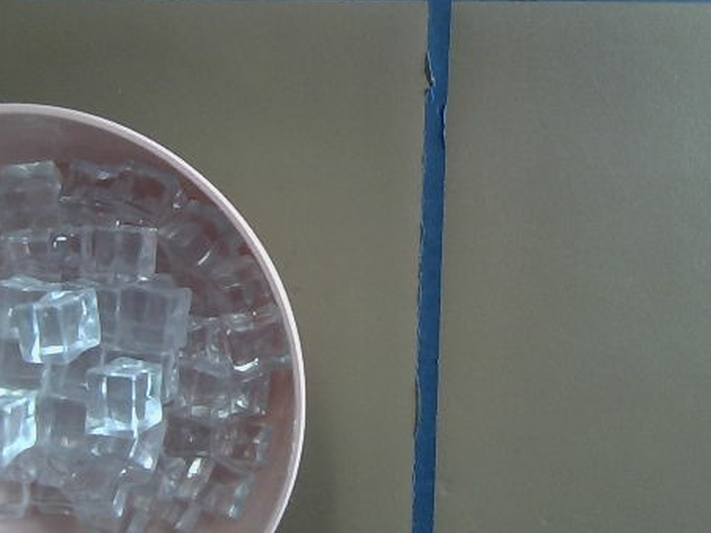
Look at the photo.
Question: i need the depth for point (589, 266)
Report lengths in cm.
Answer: I'd say 33.1 cm.

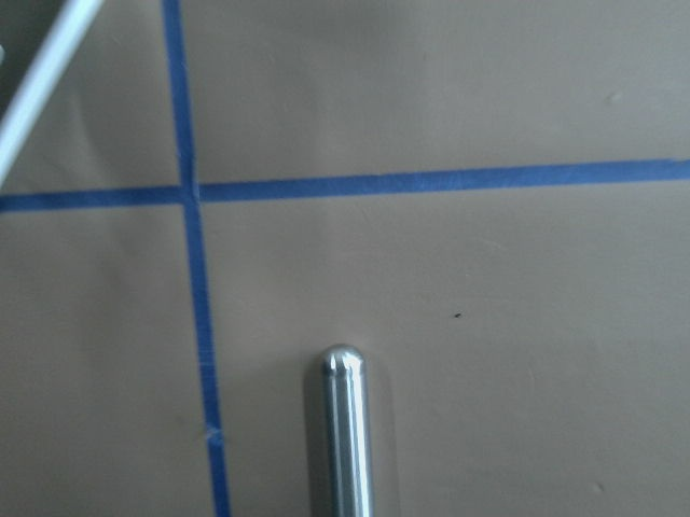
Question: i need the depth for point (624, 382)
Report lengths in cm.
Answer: I'd say 24.4 cm.

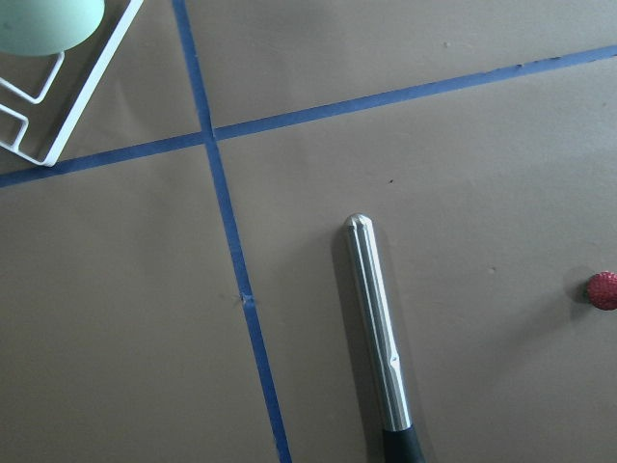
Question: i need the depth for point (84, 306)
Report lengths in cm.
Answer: I'd say 34.8 cm.

